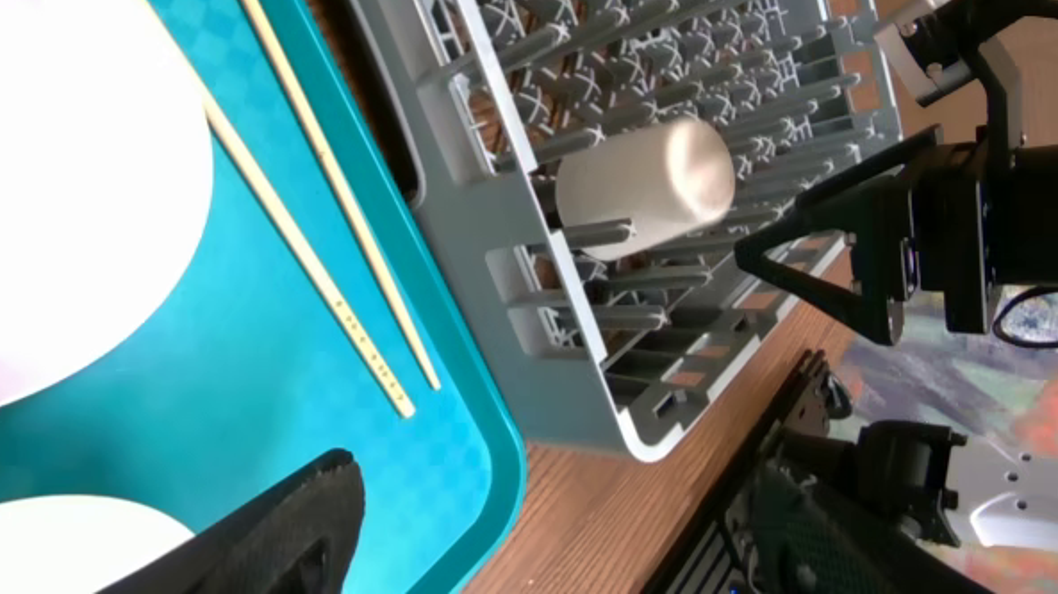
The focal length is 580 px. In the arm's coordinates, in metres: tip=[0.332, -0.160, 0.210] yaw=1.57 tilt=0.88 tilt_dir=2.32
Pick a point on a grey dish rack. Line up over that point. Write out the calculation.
Grey dish rack: pixel (568, 79)
Where the gripper would land: (231, 381)
Offset right in the image ≈ 0.184 m
Offset up in the image ≈ 0.189 m
Image right, in the arm's axes = (cos(yaw), sin(yaw)) = (cos(1.57), sin(1.57)) = (0.001, 1.000)
Image up, in the arm's axes = (-sin(yaw), cos(yaw)) = (-1.000, 0.001)
Move = offset right × image right + offset up × image up = 0.184 × (0.001, 1.000) + 0.189 × (-1.000, 0.001) = (-0.189, 0.184) m
New position = tip + move = (0.332, -0.160) + (-0.189, 0.184) = (0.143, 0.024) m
Length of the move = √((-0.189)² + 0.184²) = 0.264 m
Lined up before moving (within 0.02 m)? 0.264 ≥ 0.02, so no
